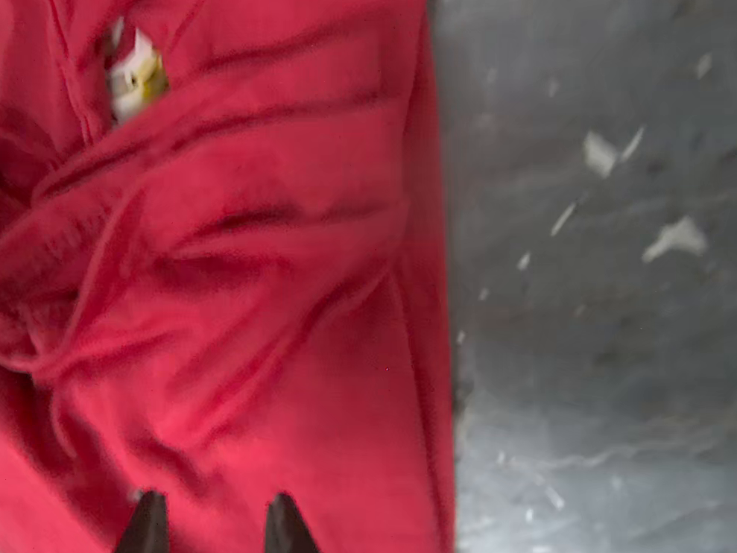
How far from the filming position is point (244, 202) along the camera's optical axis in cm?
14.0

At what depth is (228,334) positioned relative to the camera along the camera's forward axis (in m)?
0.140

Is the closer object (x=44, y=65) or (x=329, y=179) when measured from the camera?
(x=329, y=179)

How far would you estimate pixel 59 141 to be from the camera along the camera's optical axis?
163mm

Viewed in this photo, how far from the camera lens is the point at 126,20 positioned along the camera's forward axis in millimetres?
155

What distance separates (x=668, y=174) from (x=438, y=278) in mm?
56

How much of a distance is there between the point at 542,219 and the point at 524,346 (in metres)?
0.032

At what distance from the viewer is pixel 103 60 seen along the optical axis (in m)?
0.157

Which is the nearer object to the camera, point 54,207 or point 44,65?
point 54,207

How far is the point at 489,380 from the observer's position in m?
0.153

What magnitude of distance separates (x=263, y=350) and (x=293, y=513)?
0.061 m

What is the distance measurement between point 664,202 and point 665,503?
66 millimetres

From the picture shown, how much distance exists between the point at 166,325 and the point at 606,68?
13.2 centimetres

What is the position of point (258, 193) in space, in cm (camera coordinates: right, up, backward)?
(-3.1, 2.2, -13.9)

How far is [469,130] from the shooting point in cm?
15.0

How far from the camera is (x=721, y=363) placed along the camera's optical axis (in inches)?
5.68

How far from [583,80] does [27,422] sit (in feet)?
0.621

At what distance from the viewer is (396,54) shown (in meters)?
0.141

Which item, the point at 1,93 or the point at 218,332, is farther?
the point at 1,93

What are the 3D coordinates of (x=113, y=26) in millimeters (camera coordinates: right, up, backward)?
(-88, 83, -154)

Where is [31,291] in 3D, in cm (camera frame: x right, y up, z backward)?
(-11.3, -0.6, -14.7)
